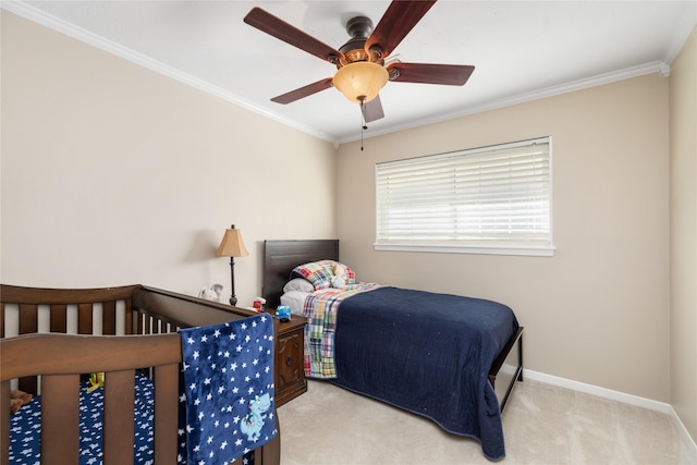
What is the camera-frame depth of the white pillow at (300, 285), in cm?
305.1
